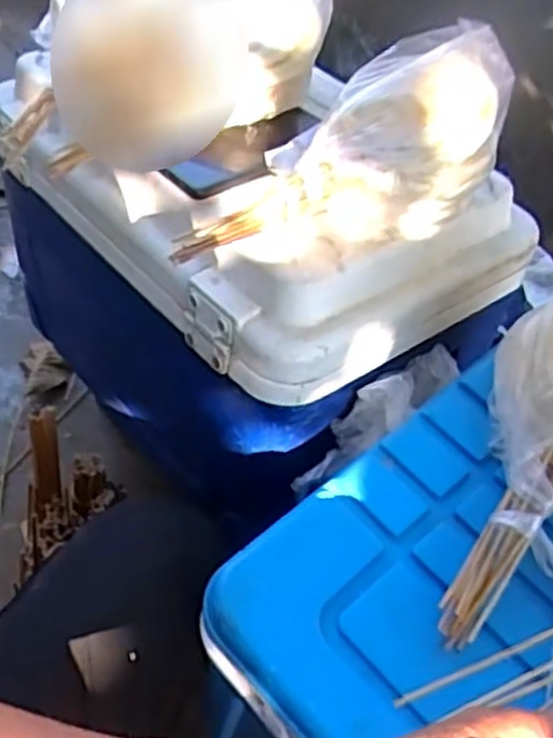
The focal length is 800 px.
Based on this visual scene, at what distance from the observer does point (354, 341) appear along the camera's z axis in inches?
23.77

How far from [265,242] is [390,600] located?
275 millimetres

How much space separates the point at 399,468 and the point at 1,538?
2.247 ft

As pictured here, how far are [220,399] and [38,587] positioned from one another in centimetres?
21.2

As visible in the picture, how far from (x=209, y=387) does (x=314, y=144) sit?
213mm

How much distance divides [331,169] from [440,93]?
91 mm

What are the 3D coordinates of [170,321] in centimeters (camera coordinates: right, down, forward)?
(-8.8, -4.0, 66.4)

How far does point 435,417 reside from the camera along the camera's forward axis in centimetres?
58.4

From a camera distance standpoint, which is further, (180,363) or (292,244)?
(180,363)

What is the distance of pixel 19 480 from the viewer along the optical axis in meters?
1.099

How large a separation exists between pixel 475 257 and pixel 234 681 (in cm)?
38.6

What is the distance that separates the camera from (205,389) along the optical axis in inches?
26.71

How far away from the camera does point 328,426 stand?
65.7 centimetres

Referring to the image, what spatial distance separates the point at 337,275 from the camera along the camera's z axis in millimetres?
587

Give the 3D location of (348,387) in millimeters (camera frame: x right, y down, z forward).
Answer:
(56, 15, 633)

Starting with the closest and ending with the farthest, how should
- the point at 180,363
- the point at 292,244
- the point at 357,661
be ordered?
1. the point at 357,661
2. the point at 292,244
3. the point at 180,363

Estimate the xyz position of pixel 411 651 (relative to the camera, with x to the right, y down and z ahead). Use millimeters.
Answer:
(80, 169, 477)

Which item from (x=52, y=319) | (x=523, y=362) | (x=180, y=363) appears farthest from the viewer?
(x=52, y=319)

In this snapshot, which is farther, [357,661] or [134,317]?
[134,317]

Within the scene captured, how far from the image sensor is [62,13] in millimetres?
758

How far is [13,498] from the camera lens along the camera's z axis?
1.083 meters

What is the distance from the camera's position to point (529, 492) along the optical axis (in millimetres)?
506

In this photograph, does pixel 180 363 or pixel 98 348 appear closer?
pixel 180 363
